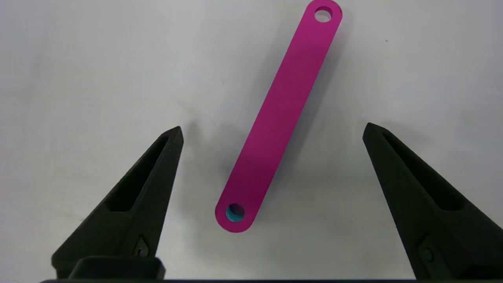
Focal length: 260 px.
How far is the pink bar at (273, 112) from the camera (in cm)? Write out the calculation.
Actual span: about 2.0 cm
Opposite edges: (261, 107), (296, 123)
Apparent span = sqrt((296 - 261)^2 + (123 - 107)^2) = 38 px
Depth = focal length * actual span / apparent span = 260 * 2.0 / 38 = 13.7 cm
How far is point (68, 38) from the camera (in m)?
0.159
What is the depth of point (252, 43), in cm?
15.1
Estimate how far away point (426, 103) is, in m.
0.140
